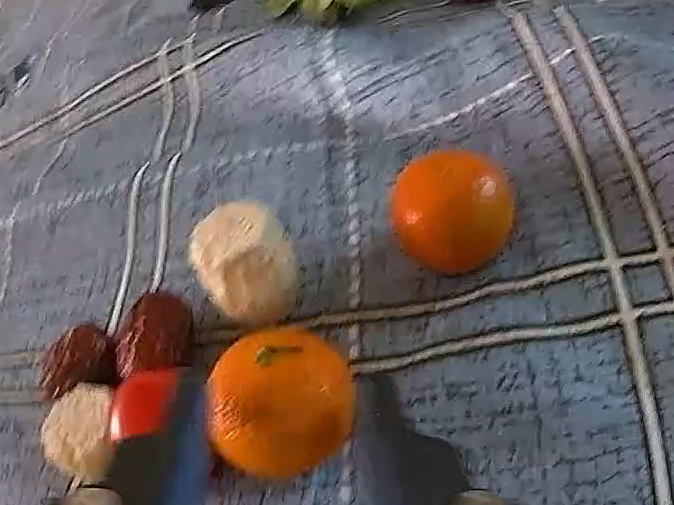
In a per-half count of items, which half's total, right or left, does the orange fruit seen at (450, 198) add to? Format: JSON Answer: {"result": "right"}
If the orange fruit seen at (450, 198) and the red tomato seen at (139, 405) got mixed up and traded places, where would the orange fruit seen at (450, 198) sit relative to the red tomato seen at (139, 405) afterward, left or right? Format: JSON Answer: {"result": "left"}
